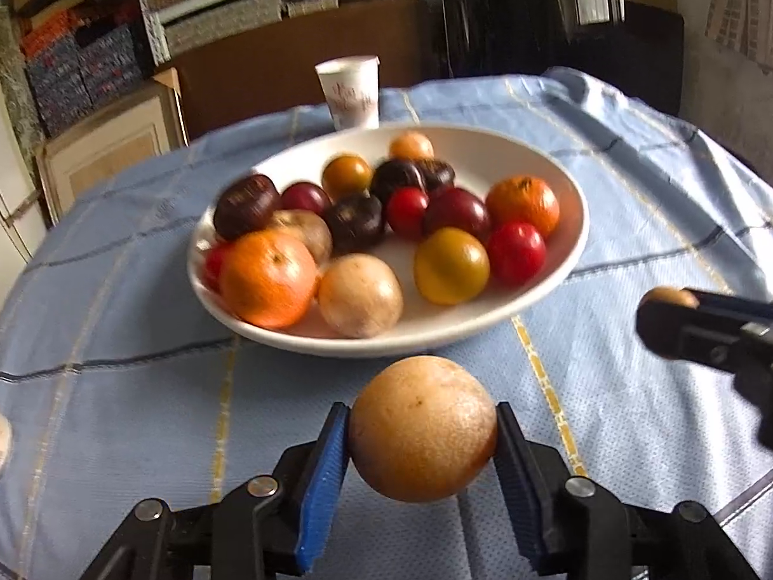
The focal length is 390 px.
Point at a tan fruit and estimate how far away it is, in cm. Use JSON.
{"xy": [423, 429], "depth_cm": 10.1}
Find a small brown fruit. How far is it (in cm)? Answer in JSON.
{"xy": [670, 299], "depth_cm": 11.5}
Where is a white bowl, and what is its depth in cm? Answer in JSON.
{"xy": [571, 229], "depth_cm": 20.7}
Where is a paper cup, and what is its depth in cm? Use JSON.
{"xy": [349, 93], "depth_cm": 37.9}
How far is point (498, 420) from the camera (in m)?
0.112
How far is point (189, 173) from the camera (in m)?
0.408
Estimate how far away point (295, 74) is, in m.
1.002
